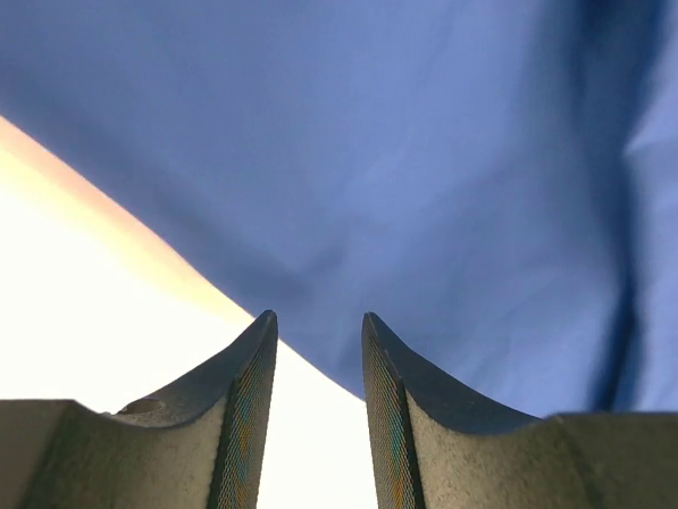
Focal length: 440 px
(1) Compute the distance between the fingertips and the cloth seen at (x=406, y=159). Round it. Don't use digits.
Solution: Eight centimetres
